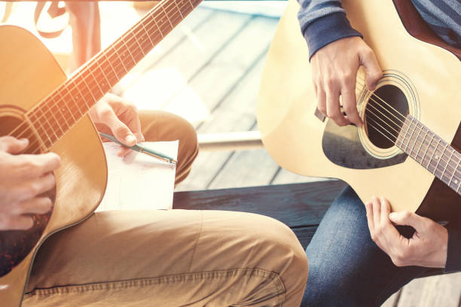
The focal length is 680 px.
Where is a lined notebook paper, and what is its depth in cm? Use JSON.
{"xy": [139, 178], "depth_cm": 116.9}
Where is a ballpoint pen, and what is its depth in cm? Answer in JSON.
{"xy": [141, 149], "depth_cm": 119.0}
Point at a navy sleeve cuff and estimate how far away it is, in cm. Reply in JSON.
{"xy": [328, 31], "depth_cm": 118.6}
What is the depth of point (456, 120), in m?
1.04
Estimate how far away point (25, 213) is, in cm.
92.2
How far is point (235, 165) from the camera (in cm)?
177.2
